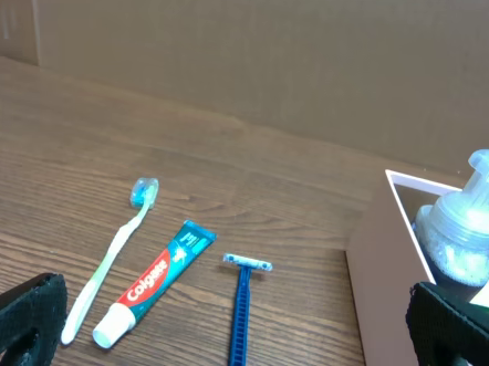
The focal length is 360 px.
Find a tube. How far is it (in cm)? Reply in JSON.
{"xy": [194, 238], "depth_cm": 33.8}
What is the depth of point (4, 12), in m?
0.598
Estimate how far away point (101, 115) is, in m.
0.530
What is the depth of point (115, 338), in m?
0.235
